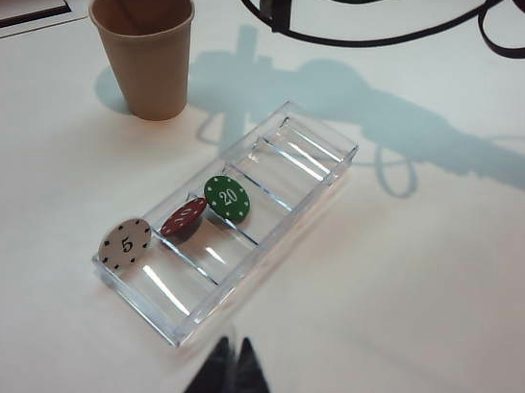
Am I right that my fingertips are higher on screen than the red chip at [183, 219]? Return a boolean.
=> False.
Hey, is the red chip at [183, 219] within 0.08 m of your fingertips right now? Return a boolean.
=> False
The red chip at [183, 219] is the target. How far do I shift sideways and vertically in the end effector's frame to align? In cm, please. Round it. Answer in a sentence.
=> The alignment correction needed for the red chip at [183, 219] in the tool frame is 6 cm to the left and 9 cm down.
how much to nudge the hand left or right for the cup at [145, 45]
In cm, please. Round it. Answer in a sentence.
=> The lateral offset of the cup at [145, 45] from the gripper fingertips is 9 cm to the left.
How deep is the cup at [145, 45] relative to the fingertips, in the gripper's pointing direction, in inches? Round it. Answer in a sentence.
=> Only counting the approach direction, the cup at [145, 45] is forward of the fingertip plane by 10 in.
